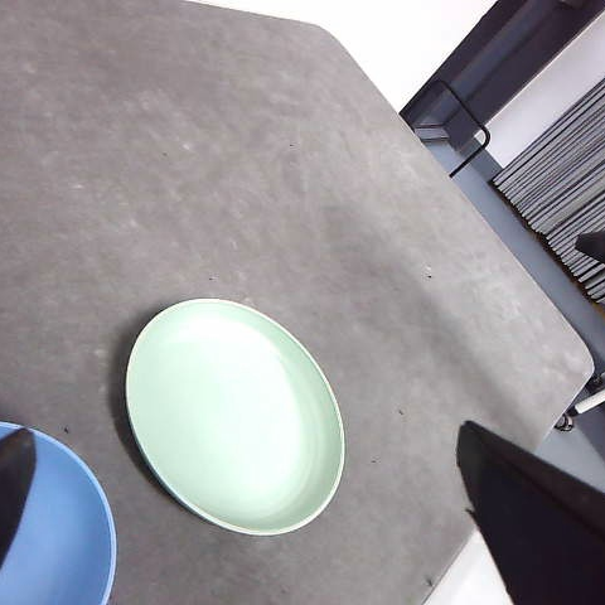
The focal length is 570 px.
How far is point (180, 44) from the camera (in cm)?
78.0
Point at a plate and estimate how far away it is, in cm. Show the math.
Pixel: (236, 414)
Edge pixels: (144, 328), (324, 508)
Apparent size = sqrt((324 - 144)**2 + (508 - 328)**2) = 255 px
Physical size ~ 19.7 cm
Distance = focal length * physical size / apparent size = 570 * 19.7 / 255 = 44.0 cm
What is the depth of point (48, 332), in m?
0.43
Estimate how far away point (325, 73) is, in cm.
99.6
